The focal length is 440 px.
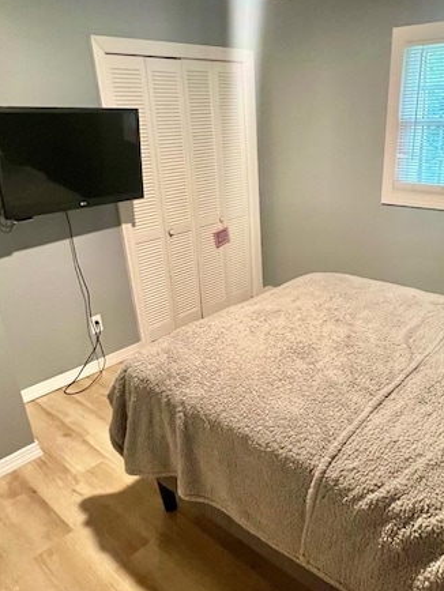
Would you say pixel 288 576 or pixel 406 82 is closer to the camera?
pixel 288 576

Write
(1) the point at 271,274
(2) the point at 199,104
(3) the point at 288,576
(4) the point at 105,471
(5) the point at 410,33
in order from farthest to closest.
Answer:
(1) the point at 271,274 > (2) the point at 199,104 > (5) the point at 410,33 > (4) the point at 105,471 > (3) the point at 288,576

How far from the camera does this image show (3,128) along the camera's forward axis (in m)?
2.31

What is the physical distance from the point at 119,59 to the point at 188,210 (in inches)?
40.1

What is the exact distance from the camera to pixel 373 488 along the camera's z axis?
1.06 metres

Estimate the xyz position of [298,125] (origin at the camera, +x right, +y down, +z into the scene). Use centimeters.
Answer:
(63, -128, 341)

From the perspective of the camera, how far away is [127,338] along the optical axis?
329cm

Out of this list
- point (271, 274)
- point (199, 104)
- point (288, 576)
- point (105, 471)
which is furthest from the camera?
point (271, 274)

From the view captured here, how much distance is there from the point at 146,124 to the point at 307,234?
57.2 inches

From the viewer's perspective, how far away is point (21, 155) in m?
2.40

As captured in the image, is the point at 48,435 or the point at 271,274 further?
the point at 271,274

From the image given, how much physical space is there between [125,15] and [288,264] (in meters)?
2.07

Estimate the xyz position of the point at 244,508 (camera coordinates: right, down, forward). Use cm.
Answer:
(8, 70, 139)

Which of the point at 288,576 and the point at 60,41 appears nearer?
the point at 288,576

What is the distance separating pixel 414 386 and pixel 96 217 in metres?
2.23

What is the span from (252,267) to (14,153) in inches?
83.4

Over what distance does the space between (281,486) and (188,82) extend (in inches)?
112

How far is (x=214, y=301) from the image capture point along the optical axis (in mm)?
3733

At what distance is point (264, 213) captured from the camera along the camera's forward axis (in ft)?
12.7

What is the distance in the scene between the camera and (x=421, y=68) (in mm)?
2681

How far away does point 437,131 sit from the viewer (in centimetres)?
270

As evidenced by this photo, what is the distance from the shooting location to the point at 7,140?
234cm

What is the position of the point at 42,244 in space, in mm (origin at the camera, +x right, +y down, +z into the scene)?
(-1003, -276, 2748)
